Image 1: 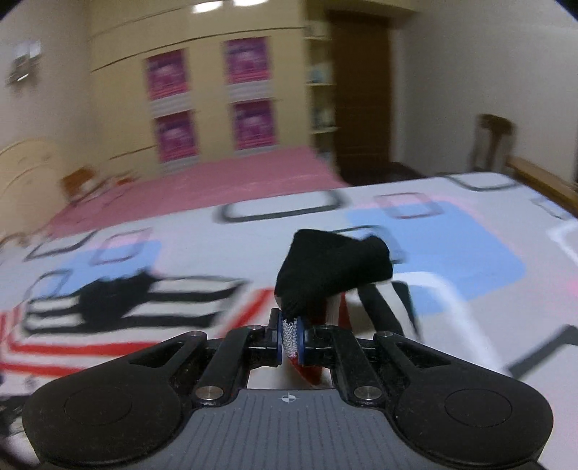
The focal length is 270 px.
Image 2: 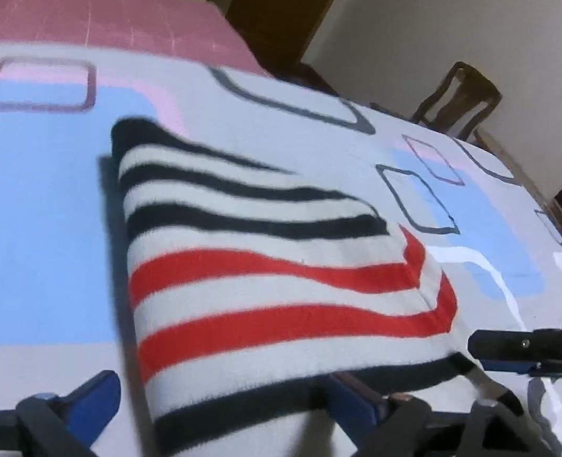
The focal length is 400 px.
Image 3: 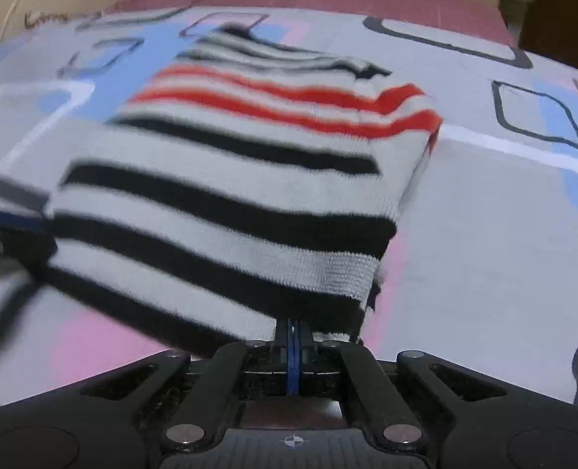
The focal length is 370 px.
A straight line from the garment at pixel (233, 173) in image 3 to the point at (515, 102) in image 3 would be 1.1 feet long.
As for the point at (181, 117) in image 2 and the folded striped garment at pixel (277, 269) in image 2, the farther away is the point at (181, 117) in image 2.
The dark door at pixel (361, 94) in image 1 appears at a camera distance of 8.7 feet.
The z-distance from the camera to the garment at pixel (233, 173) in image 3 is 0.6 feet.
